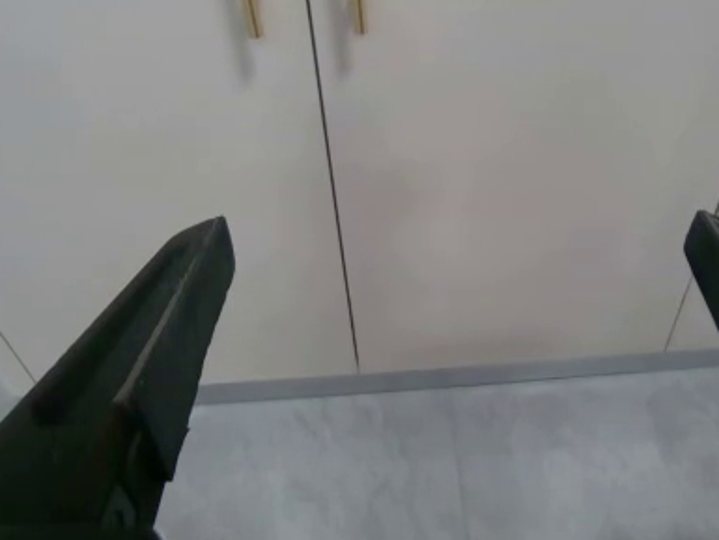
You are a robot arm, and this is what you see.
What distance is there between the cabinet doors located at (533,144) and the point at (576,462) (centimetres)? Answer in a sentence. Measured point to point, the cabinet doors located at (533,144) and the point at (576,462) are 48.6 cm apart.
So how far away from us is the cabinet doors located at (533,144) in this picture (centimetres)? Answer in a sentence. The cabinet doors located at (533,144) lies at roughly 57.6 cm from the camera.
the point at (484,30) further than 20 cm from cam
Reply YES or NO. YES
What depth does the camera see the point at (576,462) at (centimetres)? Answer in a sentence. Measured from the camera, the point at (576,462) is 82.4 cm away.
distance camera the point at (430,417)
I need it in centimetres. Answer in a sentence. The camera is separated from the point at (430,417) by 90.2 cm.
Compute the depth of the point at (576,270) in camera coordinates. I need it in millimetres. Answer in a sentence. The camera sees the point at (576,270) at a depth of 698 mm.
